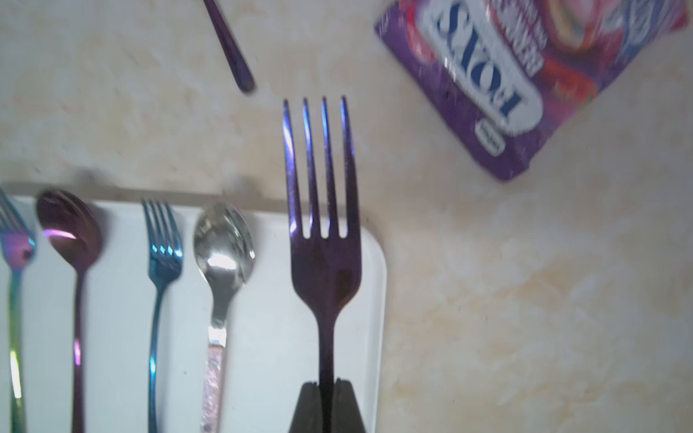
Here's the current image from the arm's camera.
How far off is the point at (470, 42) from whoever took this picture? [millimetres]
175 mm

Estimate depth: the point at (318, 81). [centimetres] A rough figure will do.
19 cm

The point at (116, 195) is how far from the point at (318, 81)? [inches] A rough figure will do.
6 in

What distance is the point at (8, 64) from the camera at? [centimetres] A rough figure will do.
18 cm

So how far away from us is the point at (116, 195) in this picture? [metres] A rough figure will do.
0.19 m

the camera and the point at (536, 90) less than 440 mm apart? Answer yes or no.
yes

